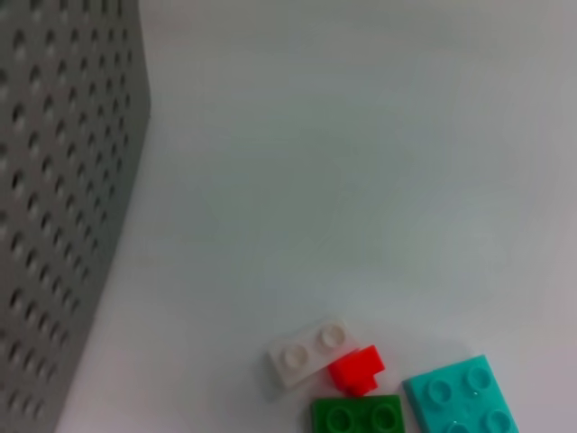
point x=553, y=63 depth from viewpoint ... 0.275 m
the bin wall at x=53, y=180 depth from viewpoint ... 0.133 m
point x=480, y=82 depth from viewpoint ... 0.265 m
point x=519, y=409 depth from viewpoint ... 0.203 m
point x=48, y=382 depth from viewpoint ... 0.157 m
